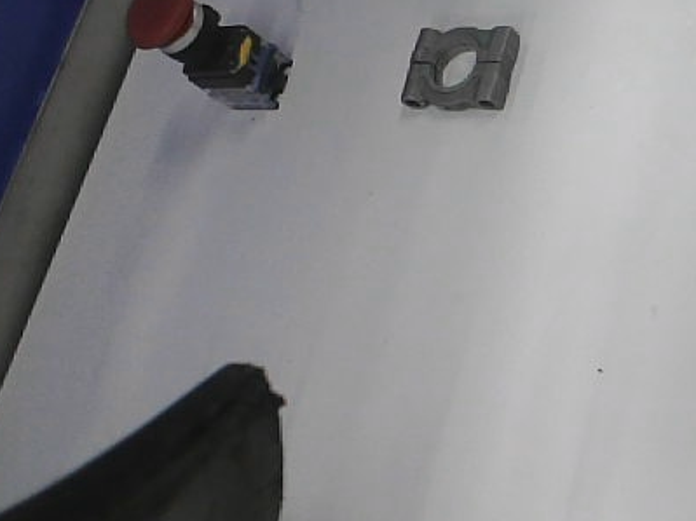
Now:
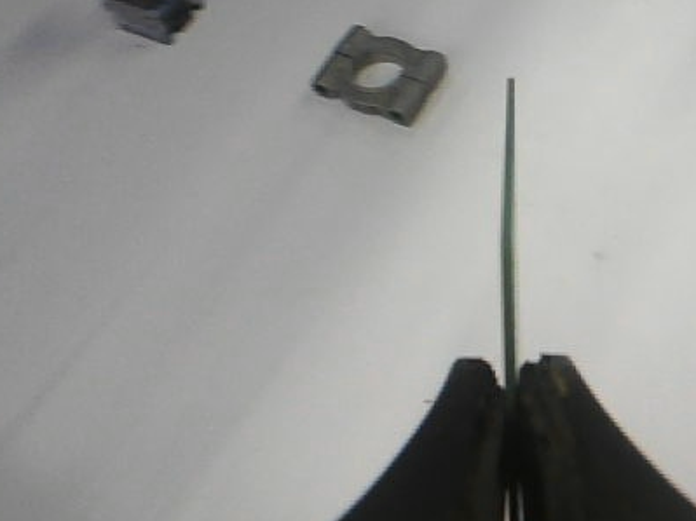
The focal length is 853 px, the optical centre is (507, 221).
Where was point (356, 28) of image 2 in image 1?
[424, 32]
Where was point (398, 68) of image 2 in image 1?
[474, 56]
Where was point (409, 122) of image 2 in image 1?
[500, 105]
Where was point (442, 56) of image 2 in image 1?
[509, 28]
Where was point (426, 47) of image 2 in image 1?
[493, 25]
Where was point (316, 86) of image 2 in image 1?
[406, 101]
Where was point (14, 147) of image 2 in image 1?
[187, 245]
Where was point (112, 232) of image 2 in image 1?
[285, 294]
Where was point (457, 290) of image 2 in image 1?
[592, 252]
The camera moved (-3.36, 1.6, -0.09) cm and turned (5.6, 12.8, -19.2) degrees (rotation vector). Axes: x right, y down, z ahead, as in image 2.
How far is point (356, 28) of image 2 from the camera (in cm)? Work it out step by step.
In image 1: (424, 32)
Lens distortion: small
Without the rotation = (424, 32) rotated by (-5.6, -12.8, 19.2) degrees = (287, 62)
Disparity in x = 287 - 356 = -69 px
Pixels from centre = 287 - 507 = -220 px
Depth = (focal length * move right - pixels from centre * move ahead) / disparity = (853 * (-3.36) - (-220) * (-0.09)) / (-69) = (-2866.08 - 19.8) / (-69) = -2885.88 / (-69) = 41.8 cm
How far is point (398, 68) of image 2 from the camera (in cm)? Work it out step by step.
In image 1: (474, 56)
Lens distortion: small
Without the rotation = (474, 56) rotated by (-5.6, -12.8, 19.2) degrees = (328, 103)
Disparity in x = 328 - 398 = -70 px
Pixels from centre = 328 - 507 = -179 px
Depth = (focal length * move right - pixels from centre * move ahead) / disparity = (853 * (-3.36) - (-179) * (-0.09)) / (-70) = (-2866.08 - 16.11) / (-70) = -2882.19 / (-70) = 41.2 cm
